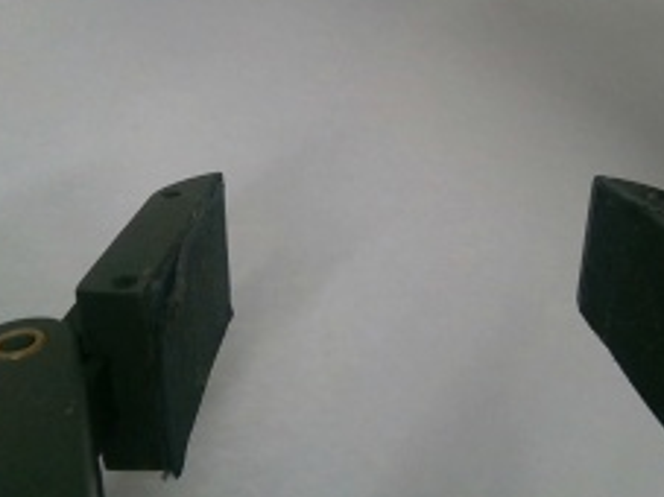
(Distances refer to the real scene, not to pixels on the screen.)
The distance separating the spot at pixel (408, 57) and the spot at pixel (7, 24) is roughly 113 millimeters.
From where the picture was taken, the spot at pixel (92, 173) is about 143 millimeters away.
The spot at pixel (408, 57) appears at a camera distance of 197 millimeters.
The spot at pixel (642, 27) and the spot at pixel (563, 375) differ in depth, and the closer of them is the spot at pixel (563, 375).
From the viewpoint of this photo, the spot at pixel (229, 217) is 152 millimeters away.
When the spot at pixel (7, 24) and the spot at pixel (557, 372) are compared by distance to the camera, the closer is the spot at pixel (7, 24).
